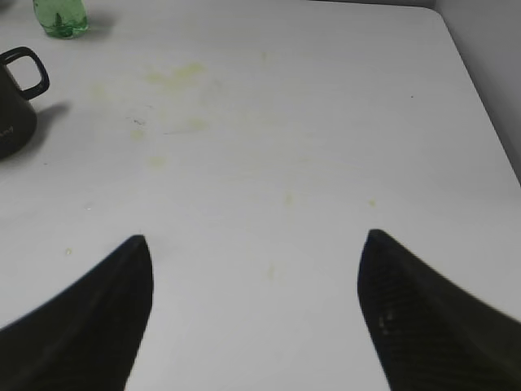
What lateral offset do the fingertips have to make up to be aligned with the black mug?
22.7 cm left

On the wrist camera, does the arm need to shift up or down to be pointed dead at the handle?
up

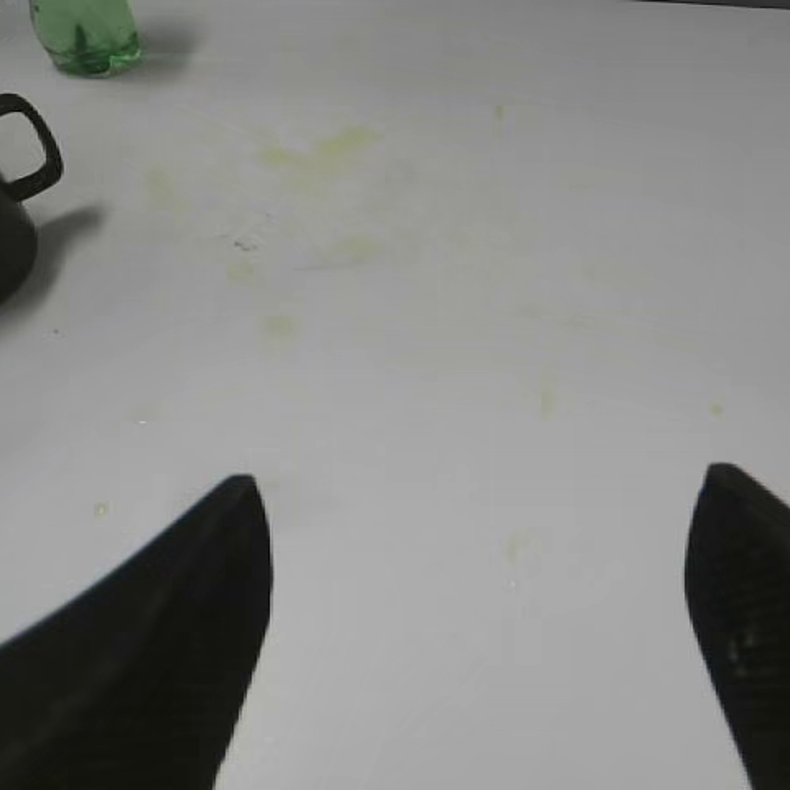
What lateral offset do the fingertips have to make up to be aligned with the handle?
22.4 cm left

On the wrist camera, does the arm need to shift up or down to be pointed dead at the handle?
up

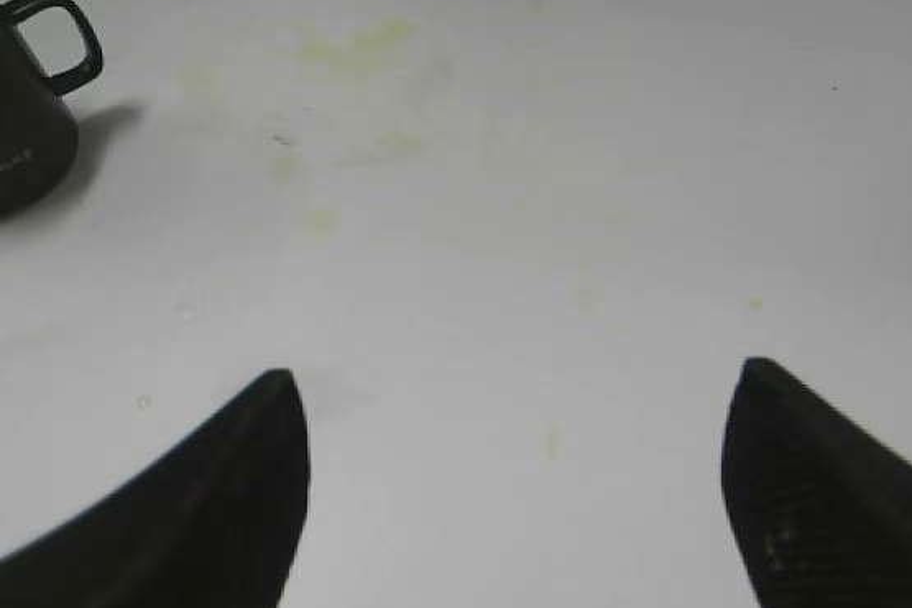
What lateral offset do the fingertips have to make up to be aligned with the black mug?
22.6 cm left

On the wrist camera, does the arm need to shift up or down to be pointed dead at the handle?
up

